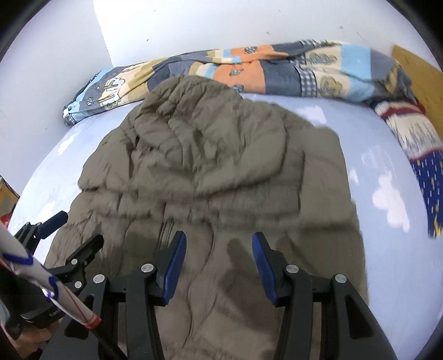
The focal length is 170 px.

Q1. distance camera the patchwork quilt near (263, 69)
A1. about 43.1 cm

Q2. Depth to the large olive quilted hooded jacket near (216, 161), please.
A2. about 19.7 cm

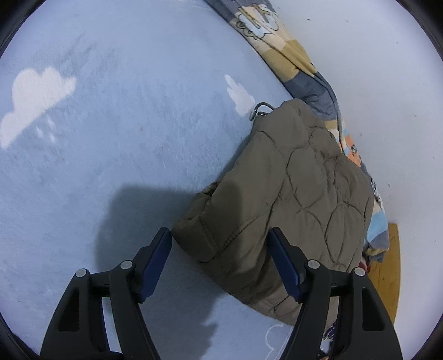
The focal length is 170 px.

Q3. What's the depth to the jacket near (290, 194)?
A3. about 14.4 cm

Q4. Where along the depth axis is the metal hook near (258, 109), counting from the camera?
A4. about 29.3 cm

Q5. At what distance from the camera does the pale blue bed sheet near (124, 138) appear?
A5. about 12.9 cm

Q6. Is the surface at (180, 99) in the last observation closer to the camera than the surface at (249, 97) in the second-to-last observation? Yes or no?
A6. yes

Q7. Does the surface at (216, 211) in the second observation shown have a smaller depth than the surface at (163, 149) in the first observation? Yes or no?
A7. yes

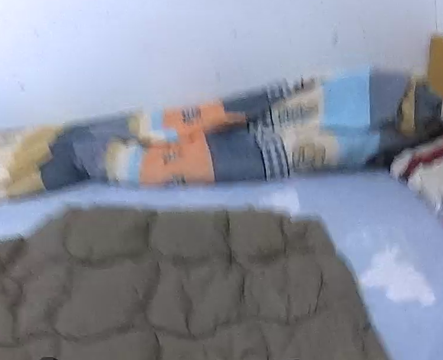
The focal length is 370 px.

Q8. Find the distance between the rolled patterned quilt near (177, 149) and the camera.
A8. about 86.7 cm

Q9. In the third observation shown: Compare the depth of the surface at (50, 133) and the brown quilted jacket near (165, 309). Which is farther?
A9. the surface at (50, 133)

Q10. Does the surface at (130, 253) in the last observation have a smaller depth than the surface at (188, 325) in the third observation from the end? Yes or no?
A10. no

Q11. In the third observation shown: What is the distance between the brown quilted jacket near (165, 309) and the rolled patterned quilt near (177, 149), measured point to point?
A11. about 58.2 cm

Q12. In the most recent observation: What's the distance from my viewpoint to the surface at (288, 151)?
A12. about 85.1 cm

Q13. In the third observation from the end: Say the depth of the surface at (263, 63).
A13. about 44.5 cm

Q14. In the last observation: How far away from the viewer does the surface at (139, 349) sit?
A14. about 28.2 cm

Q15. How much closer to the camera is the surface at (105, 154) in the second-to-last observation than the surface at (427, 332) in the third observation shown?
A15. 28.0 cm

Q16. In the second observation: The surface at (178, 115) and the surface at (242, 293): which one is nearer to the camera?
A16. the surface at (242, 293)

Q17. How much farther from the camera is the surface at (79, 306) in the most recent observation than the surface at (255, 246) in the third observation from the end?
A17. 22.1 cm

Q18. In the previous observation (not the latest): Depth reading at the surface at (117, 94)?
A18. about 12.7 cm

